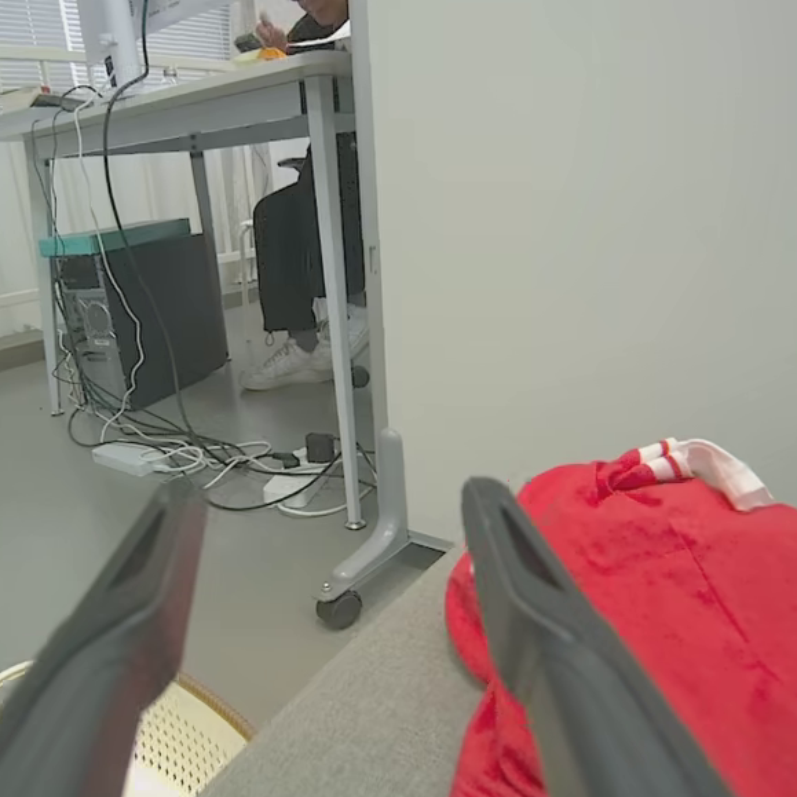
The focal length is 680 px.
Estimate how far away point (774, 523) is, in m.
0.30
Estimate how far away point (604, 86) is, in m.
0.69
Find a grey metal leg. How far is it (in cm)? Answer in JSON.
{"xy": [321, 87], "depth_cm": 97.9}
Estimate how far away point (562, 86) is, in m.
0.71
